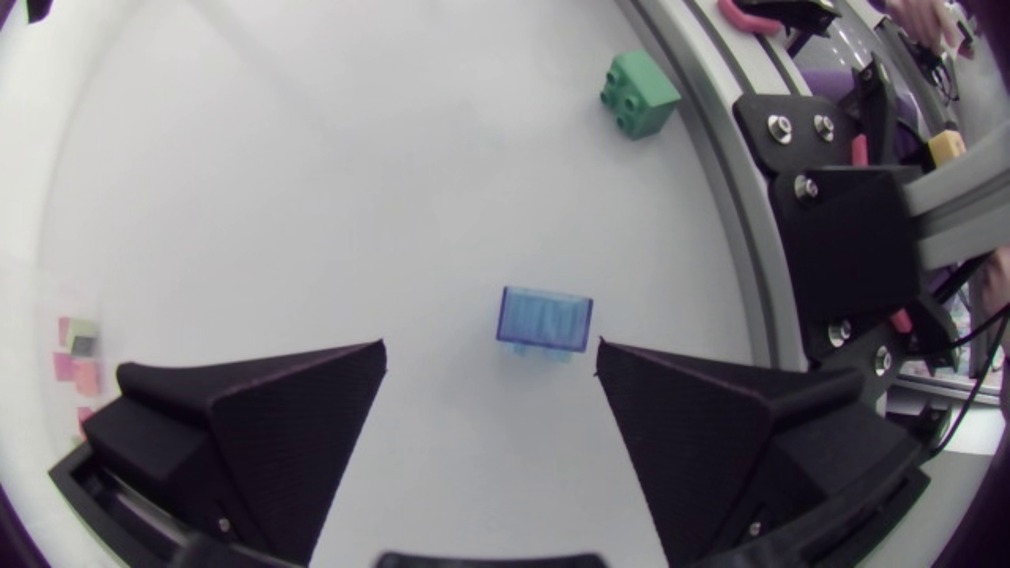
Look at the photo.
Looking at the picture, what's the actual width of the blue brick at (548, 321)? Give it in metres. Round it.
0.02 metres
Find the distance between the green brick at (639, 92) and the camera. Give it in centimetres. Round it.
13 centimetres
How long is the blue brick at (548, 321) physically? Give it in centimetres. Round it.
3 centimetres
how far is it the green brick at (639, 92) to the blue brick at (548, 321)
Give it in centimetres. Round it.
10 centimetres
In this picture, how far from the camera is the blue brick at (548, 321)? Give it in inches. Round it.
5 inches
